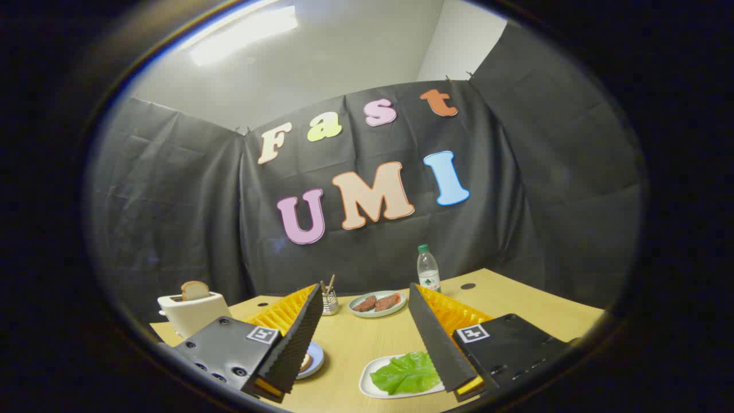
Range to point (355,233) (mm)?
964 millimetres
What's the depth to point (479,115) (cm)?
85.6 centimetres
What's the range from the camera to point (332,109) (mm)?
1106 millimetres
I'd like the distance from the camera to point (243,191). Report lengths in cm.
107.5 centimetres
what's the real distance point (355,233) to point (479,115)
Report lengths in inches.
43.2 inches
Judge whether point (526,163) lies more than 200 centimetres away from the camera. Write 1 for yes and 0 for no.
0
